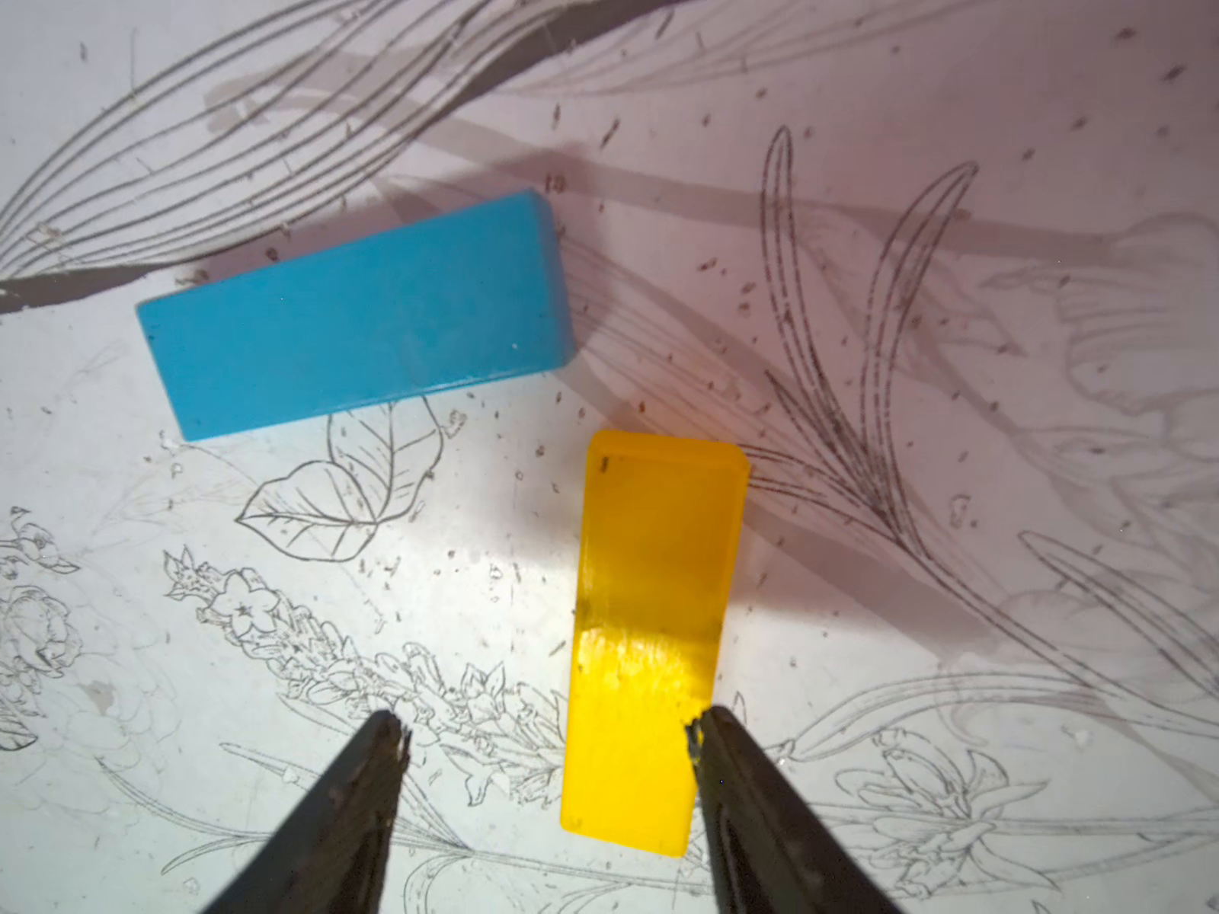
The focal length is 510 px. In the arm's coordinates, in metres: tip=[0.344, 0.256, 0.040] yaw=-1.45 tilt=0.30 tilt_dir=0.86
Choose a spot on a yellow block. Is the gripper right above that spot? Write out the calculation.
Yellow block: at (654, 634)
Where the gripper would land: (566, 688)
Offset right in the image ≈ 0.018 m
Offset up in the image ≈ 0.015 m
Image right, in the arm's axes = (cos(yaw), sin(yaw)) = (cos(-1.45), sin(-1.45)) = (0.121, -0.993)
Image up, in the arm's axes = (-sin(yaw), cos(yaw)) = (0.993, 0.121)
Move = offset right × image right + offset up × image up = 0.018 × (0.121, -0.993) + 0.015 × (0.993, 0.121) = (0.017, -0.016) m
Goal = tip + move = (0.344, 0.256) + (0.017, -0.016) = (0.361, 0.240) m
Distance to move = √(0.017² + (-0.016)²) = 0.023 m
Lined up (within 0.02 m)? 0.023 ≥ 0.02, so no
